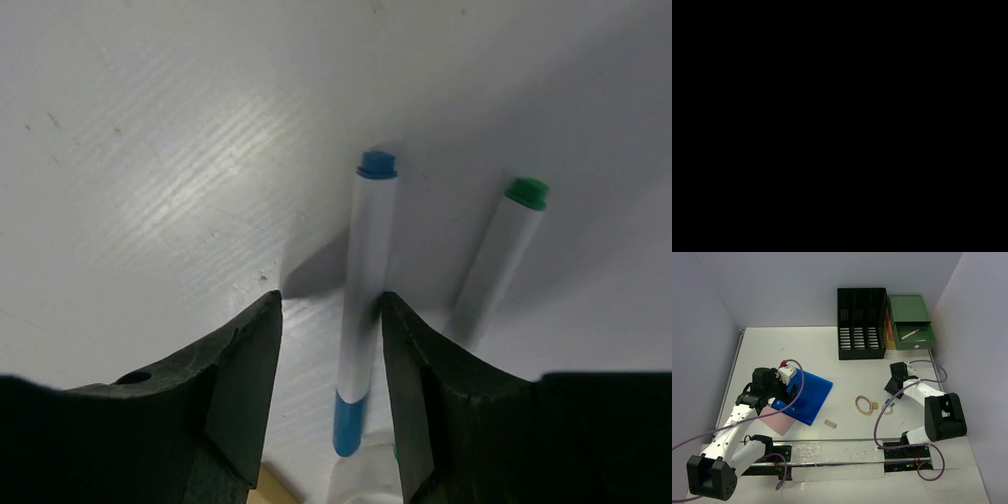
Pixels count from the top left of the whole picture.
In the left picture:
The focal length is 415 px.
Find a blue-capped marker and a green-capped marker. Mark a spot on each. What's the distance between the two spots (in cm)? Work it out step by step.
Blue-capped marker: pixel (364, 283), depth ≈ 14.0 cm
Green-capped marker: pixel (500, 261), depth ≈ 13.7 cm
Gap in the image plane ≈ 4.6 cm
Depth gap = 14.0 - 13.7 = 0.3 cm
Straight-line distance = sqrt(gap in the image plane^2 + depth gap^2) = sqrt(4.6^2 + 0.3^2) = 4.6 cm
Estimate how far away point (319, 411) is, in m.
0.17
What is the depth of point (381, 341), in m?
0.15
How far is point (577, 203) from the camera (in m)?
0.13
